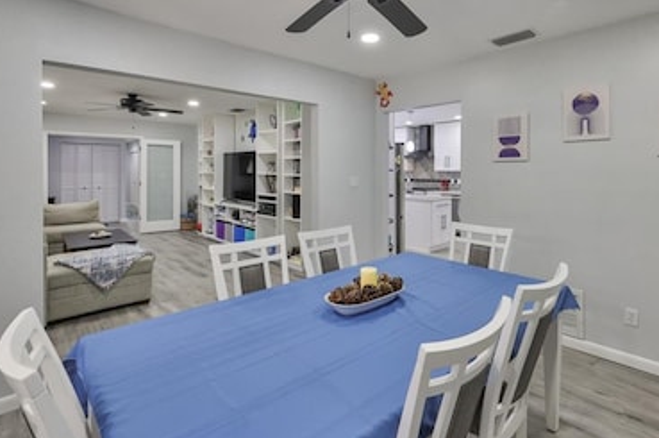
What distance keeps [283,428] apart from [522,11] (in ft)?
9.20

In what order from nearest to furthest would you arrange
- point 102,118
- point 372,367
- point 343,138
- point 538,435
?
point 372,367 → point 538,435 → point 343,138 → point 102,118

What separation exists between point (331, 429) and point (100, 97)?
646cm

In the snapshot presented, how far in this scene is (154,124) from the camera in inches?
328

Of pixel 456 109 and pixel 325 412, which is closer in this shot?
pixel 325 412

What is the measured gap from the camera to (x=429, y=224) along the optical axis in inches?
232

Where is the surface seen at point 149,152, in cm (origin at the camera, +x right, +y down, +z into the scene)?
(-391, -156, 821)

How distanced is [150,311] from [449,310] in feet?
10.7

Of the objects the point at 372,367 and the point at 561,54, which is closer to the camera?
the point at 372,367

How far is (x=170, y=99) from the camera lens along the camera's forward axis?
5.89 meters

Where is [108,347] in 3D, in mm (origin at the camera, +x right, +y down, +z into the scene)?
(-814, 452, 1511)

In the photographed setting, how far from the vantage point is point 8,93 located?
2.22 meters

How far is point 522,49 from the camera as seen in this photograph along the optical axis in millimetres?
3043

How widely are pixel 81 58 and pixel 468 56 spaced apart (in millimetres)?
3220

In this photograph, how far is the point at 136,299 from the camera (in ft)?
13.9

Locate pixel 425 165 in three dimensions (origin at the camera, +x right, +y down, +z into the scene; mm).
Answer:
(2005, -1174, 7368)

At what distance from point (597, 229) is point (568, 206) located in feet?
0.86

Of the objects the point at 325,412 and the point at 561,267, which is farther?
the point at 561,267

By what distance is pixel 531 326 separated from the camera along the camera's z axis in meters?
1.37

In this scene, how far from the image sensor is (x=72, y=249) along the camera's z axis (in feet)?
16.5

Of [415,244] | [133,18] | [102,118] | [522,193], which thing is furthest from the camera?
[102,118]

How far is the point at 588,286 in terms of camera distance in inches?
117

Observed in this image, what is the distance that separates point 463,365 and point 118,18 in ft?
9.95
